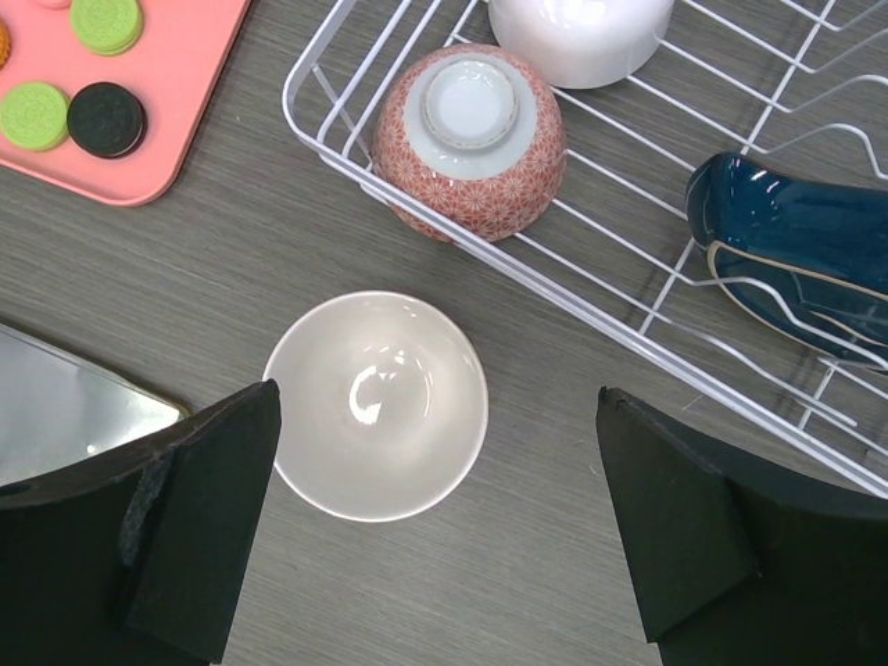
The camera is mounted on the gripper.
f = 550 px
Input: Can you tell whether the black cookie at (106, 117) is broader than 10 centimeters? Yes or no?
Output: no
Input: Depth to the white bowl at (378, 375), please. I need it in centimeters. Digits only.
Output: 33.0
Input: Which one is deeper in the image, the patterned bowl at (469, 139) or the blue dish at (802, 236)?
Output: patterned bowl
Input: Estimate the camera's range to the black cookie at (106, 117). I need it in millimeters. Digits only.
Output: 336
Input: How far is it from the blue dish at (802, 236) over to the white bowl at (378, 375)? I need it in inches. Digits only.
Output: 8.9
